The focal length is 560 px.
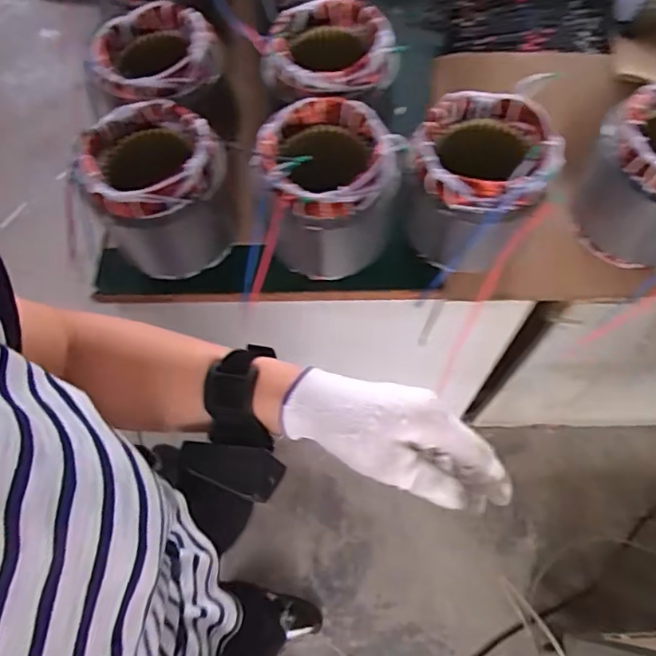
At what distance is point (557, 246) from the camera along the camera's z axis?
0.697 m

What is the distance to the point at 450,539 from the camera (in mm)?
1314

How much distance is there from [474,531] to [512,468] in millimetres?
189

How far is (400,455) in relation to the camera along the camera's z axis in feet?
1.106

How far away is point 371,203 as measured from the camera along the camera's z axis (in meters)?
0.589

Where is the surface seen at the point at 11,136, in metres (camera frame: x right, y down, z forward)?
(-1.109, -0.670, 1.972)

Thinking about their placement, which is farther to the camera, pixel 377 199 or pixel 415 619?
pixel 415 619

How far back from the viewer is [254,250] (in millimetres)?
741

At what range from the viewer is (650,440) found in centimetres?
141.4

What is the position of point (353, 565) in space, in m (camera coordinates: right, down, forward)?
(0.059, 0.559, 1.325)

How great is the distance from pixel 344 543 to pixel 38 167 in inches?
61.93

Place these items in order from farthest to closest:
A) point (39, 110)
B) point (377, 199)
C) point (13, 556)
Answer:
point (39, 110)
point (377, 199)
point (13, 556)

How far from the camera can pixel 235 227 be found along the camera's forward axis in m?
0.715

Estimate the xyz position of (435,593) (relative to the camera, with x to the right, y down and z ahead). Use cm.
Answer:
(24.5, 60.6, 128.5)

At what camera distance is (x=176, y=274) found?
0.704 metres

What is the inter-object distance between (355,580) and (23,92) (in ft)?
6.501

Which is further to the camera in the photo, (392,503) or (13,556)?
(392,503)

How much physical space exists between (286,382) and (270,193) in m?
0.290

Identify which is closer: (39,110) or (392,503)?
(392,503)

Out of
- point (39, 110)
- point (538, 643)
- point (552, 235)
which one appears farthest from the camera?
point (39, 110)

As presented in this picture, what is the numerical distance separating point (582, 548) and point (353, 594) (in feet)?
1.812

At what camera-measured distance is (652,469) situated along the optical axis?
4.559 ft

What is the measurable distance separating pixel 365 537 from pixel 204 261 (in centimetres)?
88.4
